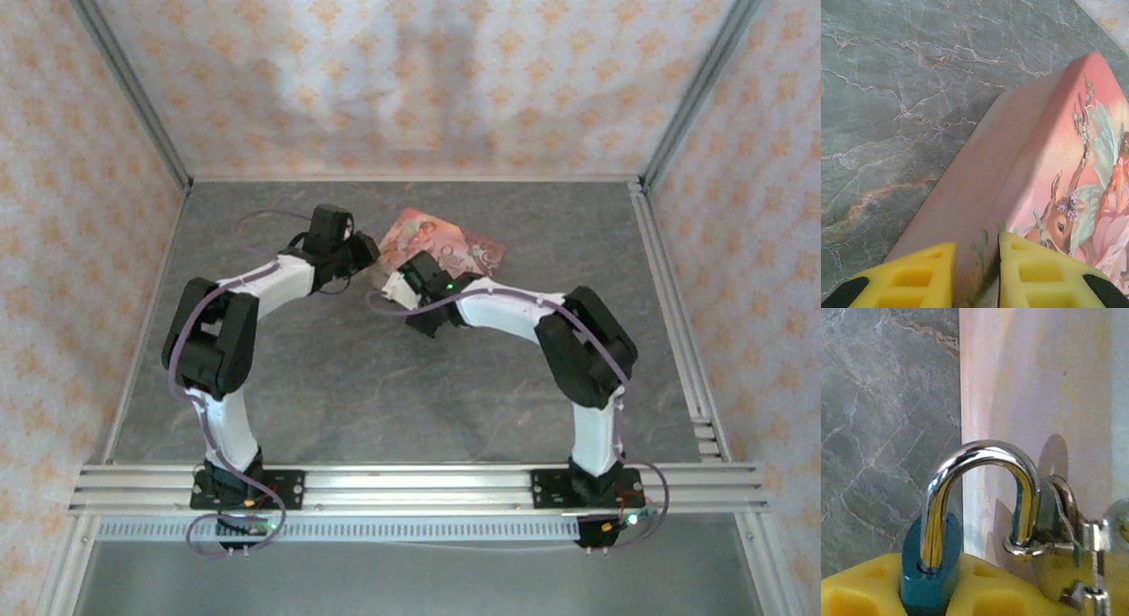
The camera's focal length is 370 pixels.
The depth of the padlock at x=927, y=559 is 7.0 centimetres.
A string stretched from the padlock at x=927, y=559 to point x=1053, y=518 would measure 2.5 centimetres.
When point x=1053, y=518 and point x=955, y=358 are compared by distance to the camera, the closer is point x=1053, y=518.
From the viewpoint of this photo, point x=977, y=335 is 11.2 centimetres away.
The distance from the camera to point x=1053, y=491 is 7.4 centimetres.
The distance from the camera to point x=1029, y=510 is 7.3 centimetres.
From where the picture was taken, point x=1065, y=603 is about 7.3 centimetres away.
